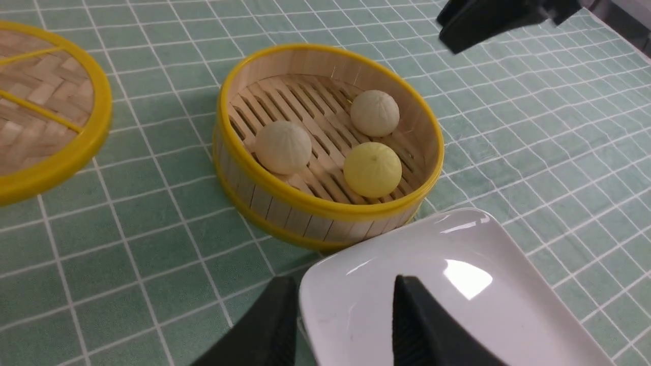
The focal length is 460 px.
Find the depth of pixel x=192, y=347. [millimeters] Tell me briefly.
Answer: The camera sees pixel x=192, y=347 at a depth of 336 millimeters.
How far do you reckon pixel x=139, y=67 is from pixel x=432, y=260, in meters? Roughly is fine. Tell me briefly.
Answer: Between pixel x=139, y=67 and pixel x=432, y=260, the distance is 0.37 meters.
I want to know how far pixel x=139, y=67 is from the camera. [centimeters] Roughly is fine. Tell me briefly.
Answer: From the viewpoint of this photo, pixel x=139, y=67 is 50 centimeters away.
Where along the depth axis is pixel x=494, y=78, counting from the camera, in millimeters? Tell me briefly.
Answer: From where the picture was taken, pixel x=494, y=78 is about 684 millimeters away.
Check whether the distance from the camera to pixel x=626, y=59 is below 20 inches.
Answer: No.
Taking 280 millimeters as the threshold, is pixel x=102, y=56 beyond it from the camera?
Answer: Yes.
